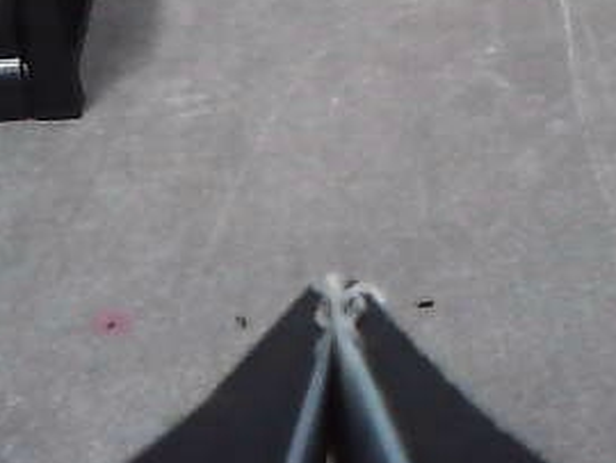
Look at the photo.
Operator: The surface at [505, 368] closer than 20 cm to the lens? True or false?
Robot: false
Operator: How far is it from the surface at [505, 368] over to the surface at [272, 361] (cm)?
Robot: approx 18.5 cm
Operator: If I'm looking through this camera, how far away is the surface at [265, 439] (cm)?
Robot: Roughly 9.2 cm.
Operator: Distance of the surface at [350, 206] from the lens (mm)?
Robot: About 336 mm from the camera.
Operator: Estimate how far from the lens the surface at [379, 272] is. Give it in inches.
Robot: 12.3 in from the camera.
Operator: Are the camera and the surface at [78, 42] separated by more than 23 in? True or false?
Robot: false
